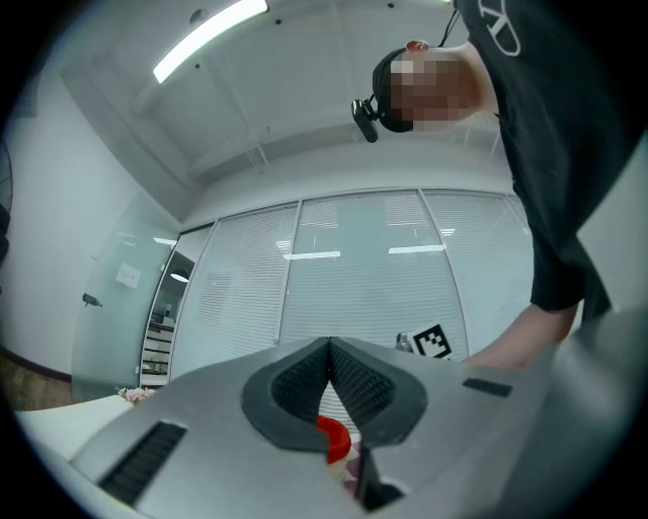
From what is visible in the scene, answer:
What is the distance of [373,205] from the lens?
46.65 inches

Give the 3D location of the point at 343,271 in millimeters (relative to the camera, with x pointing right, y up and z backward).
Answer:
(124, -63, -975)

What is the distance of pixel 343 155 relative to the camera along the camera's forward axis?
5.473 feet

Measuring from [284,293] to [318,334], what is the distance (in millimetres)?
346

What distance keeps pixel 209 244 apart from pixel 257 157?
4.610 feet

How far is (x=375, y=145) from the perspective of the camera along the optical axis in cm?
168.1

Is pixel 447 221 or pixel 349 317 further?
pixel 447 221

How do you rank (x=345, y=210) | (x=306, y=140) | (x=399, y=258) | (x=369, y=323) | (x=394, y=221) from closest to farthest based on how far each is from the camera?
(x=369, y=323) → (x=399, y=258) → (x=394, y=221) → (x=345, y=210) → (x=306, y=140)

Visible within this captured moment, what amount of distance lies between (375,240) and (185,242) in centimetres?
242.2

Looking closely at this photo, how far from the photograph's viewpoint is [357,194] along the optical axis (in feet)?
4.18

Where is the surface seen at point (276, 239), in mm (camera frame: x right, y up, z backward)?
(-397, 181, -1238)

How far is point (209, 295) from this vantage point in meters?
1.12

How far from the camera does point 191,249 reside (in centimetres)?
159.7

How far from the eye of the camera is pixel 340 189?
4.434 ft

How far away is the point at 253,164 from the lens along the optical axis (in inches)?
74.06

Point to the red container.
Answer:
(334, 439)

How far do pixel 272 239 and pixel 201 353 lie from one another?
3.564 feet

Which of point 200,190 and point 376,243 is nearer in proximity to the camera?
point 376,243
